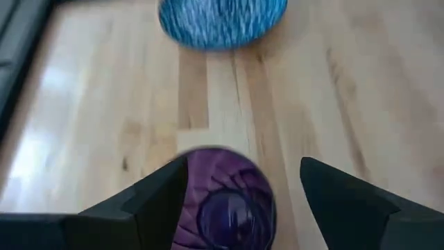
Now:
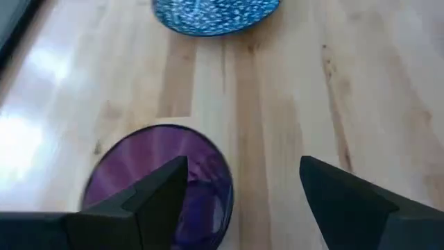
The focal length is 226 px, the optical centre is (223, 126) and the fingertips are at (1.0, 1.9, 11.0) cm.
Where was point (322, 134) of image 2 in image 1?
[335, 138]
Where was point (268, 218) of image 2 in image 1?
[293, 218]
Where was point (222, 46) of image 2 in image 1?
[231, 58]
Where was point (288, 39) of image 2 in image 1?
[294, 47]
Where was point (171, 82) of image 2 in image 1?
[186, 96]
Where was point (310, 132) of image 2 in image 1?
[324, 137]
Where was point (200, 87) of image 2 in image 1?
[215, 99]
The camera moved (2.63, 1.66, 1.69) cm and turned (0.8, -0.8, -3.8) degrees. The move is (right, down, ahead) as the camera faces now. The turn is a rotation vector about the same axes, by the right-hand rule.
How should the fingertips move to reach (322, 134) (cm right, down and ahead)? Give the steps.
Match in image 1: (335, 138)
Lens distortion: small
With the camera's turn undone = (335, 138) rotated by (-0.8, 0.8, 3.8) degrees = (338, 149)
Parallax in x = 338 − 322 = 16 px
Pixels from centre = 338 − 223 = 115 px
Depth = (focal length × move right − pixels from centre × move ahead) ÷ parallax = (226 × 2.63 − 115 × 1.69) ÷ 16 = (594.38 − 194.35) ÷ 16 = 400.03 ÷ 16 = 25.0 cm
Right of the camera = (x − centre x) × depth ÷ focal length = (322 − 223) × 25.0 ÷ 226 = 11.0 cm
Down from the camera = (y − centre y) × depth ÷ focal length = (134 − 126) × 25.0 ÷ 226 = 0.9 cm
From the fingertips = (right, down, depth) − fingertips = (11.0, 0.9, 25.0) − (1.0, 1.9, 11.0) = (10.0, -1.0, 14.0) cm
Between the fingers? no
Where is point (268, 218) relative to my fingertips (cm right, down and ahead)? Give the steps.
Match in image 1: (293, 218)
Lens distortion: small
With the camera's turn undone = (293, 218) rotated by (-0.8, 0.8, 3.8) degrees = (290, 227)
Parallax in x = 290 − 268 = 22 px
Pixels from centre = 290 − 223 = 67 px
Depth = (focal length × move right − pixels from centre × move ahead) ÷ parallax = (226 × 2.63 − 67 × 1.69) ÷ 22 = (594.38 − 113.23) ÷ 22 = 481.15 ÷ 22 = 21.9 cm
Right of the camera = (x − centre x) × depth ÷ focal length = (268 − 223) × 21.9 ÷ 226 = 4.4 cm
Down from the camera = (y − centre y) × depth ÷ focal length = (218 − 126) × 21.9 ÷ 226 = 8.9 cm
From the fingertips = (right, down, depth) − fingertips = (4.4, 8.9, 21.9) − (1.0, 1.9, 11.0) = (3.4, 7.0, 10.9) cm
Between the fingers? no
